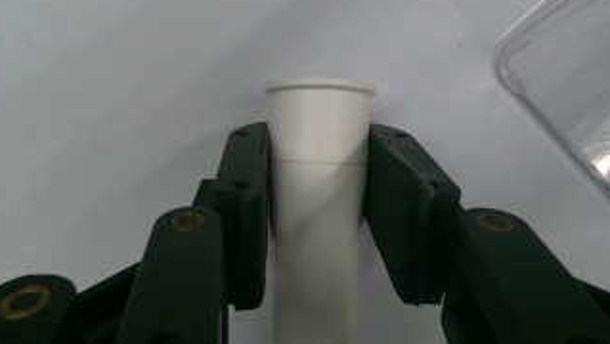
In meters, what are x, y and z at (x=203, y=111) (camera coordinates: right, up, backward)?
(-0.029, 0.017, -0.116)

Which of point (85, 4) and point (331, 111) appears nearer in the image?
point (331, 111)

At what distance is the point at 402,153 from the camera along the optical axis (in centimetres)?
8.4

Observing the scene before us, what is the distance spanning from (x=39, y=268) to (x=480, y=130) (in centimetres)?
13.1

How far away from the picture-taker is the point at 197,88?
11.6 cm

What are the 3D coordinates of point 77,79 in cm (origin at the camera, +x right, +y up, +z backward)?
(-6.7, 2.7, -11.8)

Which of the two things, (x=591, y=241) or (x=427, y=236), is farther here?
(x=591, y=241)

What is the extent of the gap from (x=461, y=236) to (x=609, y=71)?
0.250 feet

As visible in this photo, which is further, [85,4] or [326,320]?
[85,4]

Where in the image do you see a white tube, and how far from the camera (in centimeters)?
(318,176), 9.0 centimeters

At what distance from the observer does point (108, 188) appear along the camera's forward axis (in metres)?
0.117

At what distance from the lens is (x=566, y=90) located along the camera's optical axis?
0.366ft

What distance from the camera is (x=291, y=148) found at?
90 mm

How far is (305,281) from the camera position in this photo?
3.51 inches

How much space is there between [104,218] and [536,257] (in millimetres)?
107

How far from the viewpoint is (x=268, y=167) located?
0.093m

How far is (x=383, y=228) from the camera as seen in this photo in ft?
0.299

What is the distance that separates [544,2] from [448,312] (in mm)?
88
